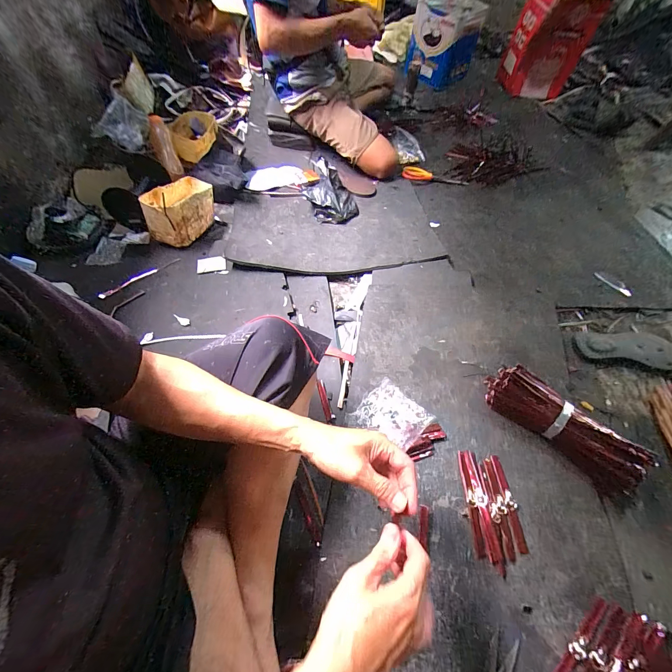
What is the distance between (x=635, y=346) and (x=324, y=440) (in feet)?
2.498

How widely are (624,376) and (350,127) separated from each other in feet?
3.424

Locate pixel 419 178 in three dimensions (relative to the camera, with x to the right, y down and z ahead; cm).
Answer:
(29.9, -56.5, 112.8)

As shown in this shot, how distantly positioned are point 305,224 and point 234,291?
13.60 inches

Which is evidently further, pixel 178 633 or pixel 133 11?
pixel 133 11

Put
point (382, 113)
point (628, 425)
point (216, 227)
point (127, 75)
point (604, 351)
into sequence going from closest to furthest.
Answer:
point (628, 425) < point (604, 351) < point (216, 227) < point (127, 75) < point (382, 113)

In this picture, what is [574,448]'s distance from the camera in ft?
1.728

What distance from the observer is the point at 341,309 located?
768mm

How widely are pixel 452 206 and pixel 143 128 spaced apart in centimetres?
97.9

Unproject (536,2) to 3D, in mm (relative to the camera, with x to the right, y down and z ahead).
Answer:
(911, -1517, 1436)

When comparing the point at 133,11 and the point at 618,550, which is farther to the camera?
the point at 133,11

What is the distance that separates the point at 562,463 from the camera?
531 millimetres

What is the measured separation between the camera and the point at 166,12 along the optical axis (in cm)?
115.7

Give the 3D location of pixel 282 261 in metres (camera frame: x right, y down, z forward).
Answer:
(-0.141, -0.195, 0.831)

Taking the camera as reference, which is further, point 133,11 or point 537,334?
point 133,11

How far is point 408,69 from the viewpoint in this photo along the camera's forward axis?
134.3 centimetres

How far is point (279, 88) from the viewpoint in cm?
106.8

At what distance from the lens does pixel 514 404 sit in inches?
22.79

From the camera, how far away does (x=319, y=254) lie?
2.899ft

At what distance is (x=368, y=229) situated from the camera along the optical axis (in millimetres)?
959

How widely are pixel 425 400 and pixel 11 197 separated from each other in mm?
1048

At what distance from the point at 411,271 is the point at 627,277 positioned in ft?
1.887

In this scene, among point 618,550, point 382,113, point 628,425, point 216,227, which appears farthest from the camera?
point 382,113
